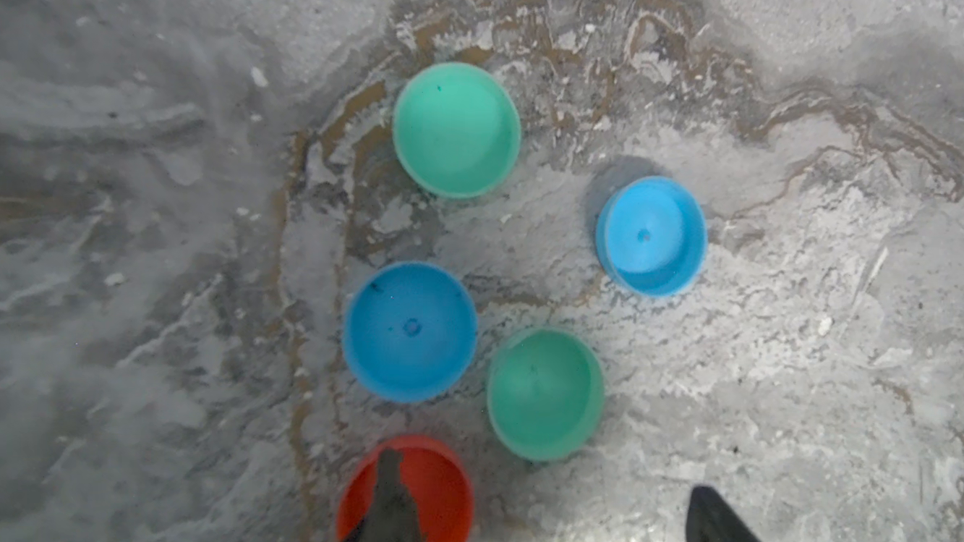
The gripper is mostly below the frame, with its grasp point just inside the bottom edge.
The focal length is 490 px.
required lateral move for the red cap @ column 450, row 509:
Left
